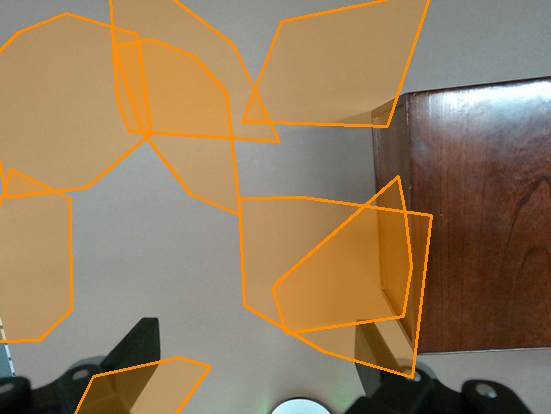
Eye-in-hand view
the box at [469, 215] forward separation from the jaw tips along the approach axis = 10 in
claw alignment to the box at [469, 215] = right 10 in / up 1 in
